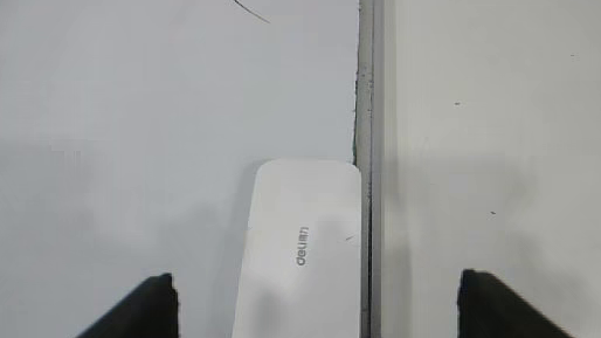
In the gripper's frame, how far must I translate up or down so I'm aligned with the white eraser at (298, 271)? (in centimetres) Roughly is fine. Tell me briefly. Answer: It's 8 centimetres down.
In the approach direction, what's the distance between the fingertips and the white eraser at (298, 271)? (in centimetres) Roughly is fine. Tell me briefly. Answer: Estimated 15 centimetres.
